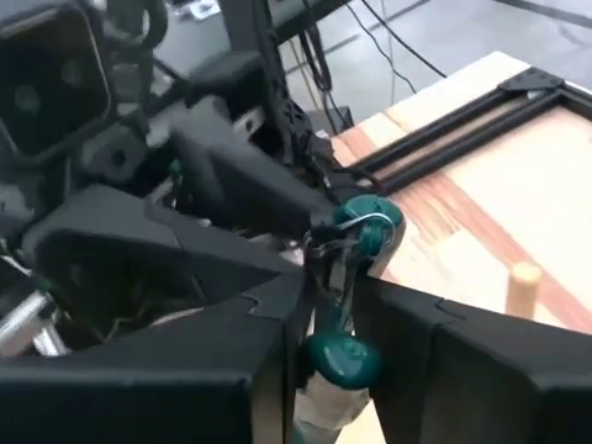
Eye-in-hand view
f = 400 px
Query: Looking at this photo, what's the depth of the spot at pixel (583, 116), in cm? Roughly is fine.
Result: 53
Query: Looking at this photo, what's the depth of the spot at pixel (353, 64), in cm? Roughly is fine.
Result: 261
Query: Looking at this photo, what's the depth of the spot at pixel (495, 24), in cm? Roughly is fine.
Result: 238
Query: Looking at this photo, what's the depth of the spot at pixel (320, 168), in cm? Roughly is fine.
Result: 54
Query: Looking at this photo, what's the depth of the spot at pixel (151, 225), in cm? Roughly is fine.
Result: 12
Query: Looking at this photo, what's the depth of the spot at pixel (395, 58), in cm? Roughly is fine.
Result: 250
